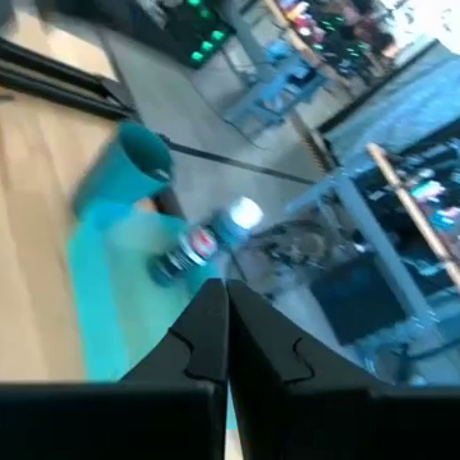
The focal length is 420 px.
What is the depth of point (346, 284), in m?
2.755
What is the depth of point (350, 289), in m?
2.736
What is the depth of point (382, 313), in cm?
261.5
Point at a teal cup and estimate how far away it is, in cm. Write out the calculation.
Pixel: (129, 176)
Opposite edges: (97, 162), (148, 196)
Span in pixels = √((148 - 97)² + (196 - 162)²) = 61 px
Actual span ≈ 6.8 cm
Distance = focal length × actual span / span in pixels = 420 × 6.8 / 61 = 46.8 cm
